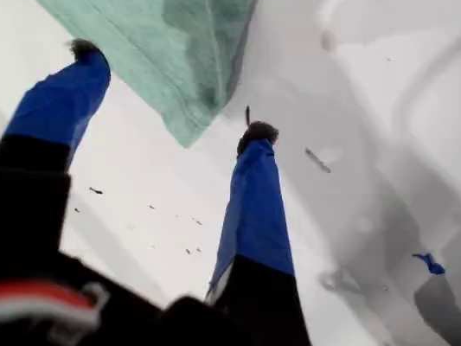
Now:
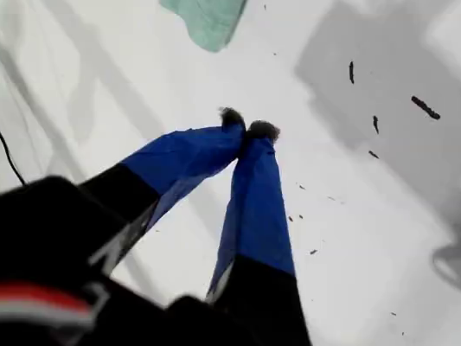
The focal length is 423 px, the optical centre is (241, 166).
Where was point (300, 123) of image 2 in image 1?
[193, 159]
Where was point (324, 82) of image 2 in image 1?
[217, 123]
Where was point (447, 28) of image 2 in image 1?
[339, 91]
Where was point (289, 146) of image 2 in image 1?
[182, 180]
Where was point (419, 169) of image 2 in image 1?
[310, 214]
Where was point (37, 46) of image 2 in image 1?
out of view
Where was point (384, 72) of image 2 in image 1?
[278, 122]
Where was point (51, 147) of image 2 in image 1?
out of view
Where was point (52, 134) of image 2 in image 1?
out of view
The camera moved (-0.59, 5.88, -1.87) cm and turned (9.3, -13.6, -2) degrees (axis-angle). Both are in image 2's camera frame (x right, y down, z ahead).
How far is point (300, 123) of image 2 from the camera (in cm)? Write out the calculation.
Match in image 1: (193, 159)
Lens distortion: small
Without the rotation = (193, 159) rotated by (-9.3, 13.6, 2) degrees = (293, 229)
Shift in y = 229 - 123 = 106 px
Pixels from centre = 229 - 166 = 63 px
Depth = (focal length * move down - pixels from centre * move ahead) / shift = (423 * 5.88 - 63 * (-1.87)) / 106 = (2487.24 - (-117.81)) / 106 = 2605.05 / 106 = 24.6 cm
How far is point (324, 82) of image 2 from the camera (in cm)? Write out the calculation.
Match in image 1: (217, 123)
Lens distortion: small
Without the rotation = (217, 123) rotated by (-9.3, 13.6, 2) degrees = (319, 193)
Shift in y = 193 - 82 = 111 px
Pixels from centre = 193 - 166 = 27 px
Depth = (focal length * move down - pixels from centre * move ahead) / shift = (423 * 5.88 - 27 * (-1.87)) / 111 = (2487.24 - (-50.49)) / 111 = 2537.73 / 111 = 22.9 cm
